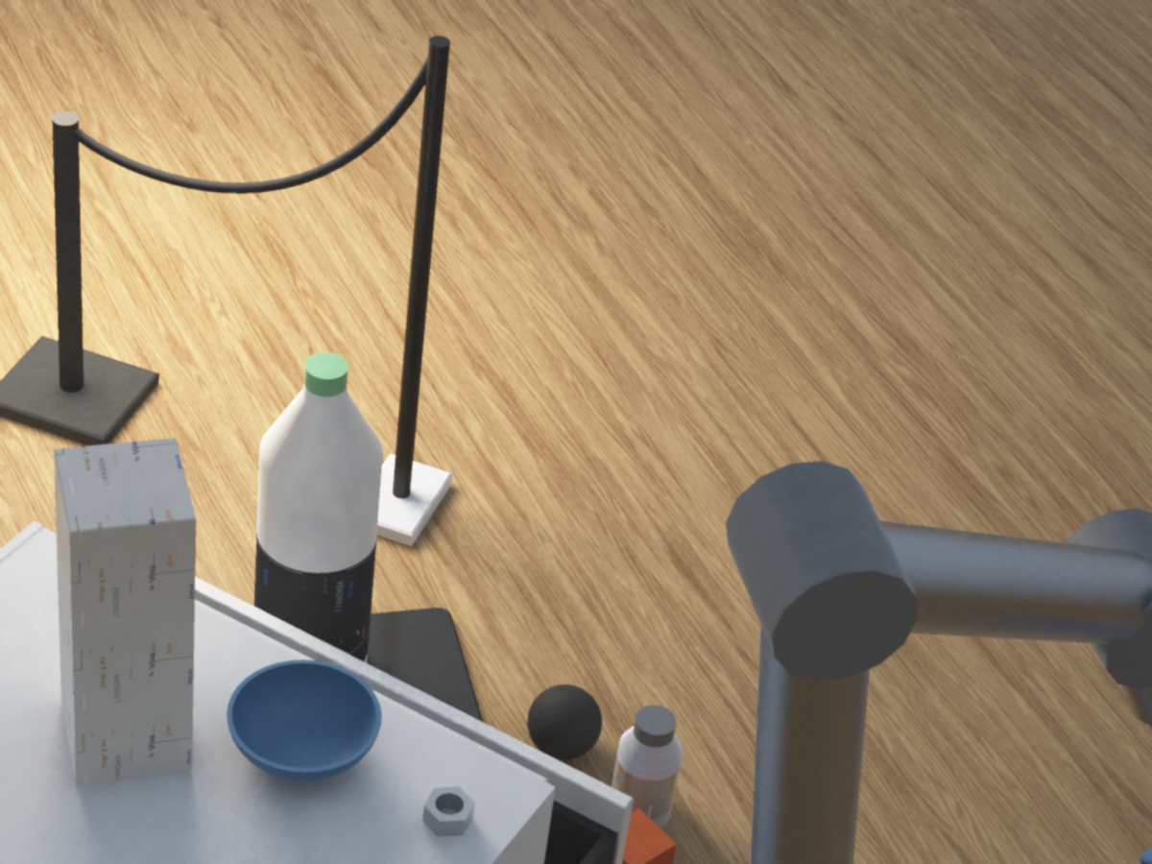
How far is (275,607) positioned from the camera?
1859 mm

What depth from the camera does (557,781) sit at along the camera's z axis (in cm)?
171.9

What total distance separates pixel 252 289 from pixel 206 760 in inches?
35.98

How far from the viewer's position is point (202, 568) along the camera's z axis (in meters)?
2.041

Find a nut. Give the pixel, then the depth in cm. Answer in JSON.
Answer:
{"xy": [448, 802], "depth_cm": 147.0}

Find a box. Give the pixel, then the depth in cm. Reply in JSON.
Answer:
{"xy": [126, 609], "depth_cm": 137.7}

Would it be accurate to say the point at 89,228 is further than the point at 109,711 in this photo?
Yes

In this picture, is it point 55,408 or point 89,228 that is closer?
point 55,408

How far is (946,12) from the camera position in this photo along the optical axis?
2870mm

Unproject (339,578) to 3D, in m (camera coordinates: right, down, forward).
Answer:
(-0.171, 0.106, 1.836)

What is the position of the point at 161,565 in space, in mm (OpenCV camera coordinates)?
(-223, 72, 1364)

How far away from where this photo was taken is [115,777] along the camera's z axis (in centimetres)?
145.9

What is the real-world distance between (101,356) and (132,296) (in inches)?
4.41

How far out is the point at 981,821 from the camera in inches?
75.62

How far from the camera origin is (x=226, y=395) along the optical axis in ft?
7.257

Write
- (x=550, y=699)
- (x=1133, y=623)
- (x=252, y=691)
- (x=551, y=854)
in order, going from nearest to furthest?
1. (x=1133, y=623)
2. (x=252, y=691)
3. (x=551, y=854)
4. (x=550, y=699)

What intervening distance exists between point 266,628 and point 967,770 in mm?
561

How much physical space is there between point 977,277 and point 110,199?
33.10 inches

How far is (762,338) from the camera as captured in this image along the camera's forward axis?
7.741ft
